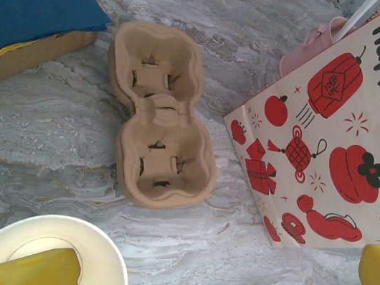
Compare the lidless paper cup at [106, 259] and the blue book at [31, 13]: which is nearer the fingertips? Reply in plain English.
Looks like the lidless paper cup.
